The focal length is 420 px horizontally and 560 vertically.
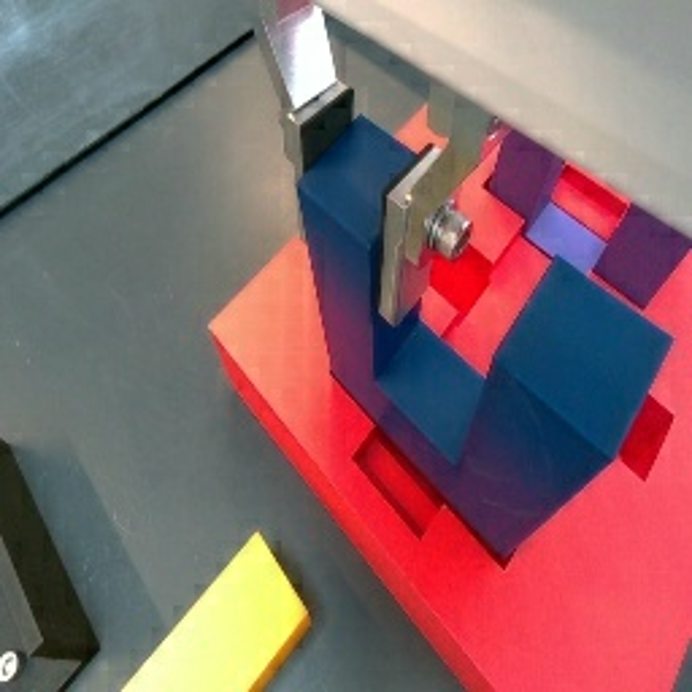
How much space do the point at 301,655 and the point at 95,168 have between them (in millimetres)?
332

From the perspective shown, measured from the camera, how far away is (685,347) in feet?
0.71

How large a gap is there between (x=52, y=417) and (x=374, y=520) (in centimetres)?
21.7

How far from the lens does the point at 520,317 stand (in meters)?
0.11

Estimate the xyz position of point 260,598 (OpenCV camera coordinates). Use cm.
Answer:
(-3.5, 8.6, 19.0)

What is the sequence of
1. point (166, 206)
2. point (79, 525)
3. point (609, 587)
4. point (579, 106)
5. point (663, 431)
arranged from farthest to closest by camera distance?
point (166, 206) → point (79, 525) → point (663, 431) → point (609, 587) → point (579, 106)

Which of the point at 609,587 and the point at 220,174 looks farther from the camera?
the point at 220,174

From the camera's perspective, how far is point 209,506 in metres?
0.24

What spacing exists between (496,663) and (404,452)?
0.243ft

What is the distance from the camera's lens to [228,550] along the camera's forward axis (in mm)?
234

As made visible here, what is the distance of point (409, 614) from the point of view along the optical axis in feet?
0.70

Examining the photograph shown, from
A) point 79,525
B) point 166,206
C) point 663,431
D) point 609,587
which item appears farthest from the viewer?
point 166,206

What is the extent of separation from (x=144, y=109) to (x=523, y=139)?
12.99 inches

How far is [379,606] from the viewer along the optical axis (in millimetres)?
221

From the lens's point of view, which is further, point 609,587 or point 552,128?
point 609,587

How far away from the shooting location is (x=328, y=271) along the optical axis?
6.06 inches

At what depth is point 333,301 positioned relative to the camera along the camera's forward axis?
165 millimetres

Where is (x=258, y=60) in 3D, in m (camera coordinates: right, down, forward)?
(-0.078, -0.209, 0.410)

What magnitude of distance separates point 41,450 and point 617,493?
1.044 ft

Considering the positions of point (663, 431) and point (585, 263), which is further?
point (585, 263)

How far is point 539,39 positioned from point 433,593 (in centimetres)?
15.8

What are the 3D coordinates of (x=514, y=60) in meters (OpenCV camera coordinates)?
(0.028, -0.033, 0.065)

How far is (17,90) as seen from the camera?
0.34m
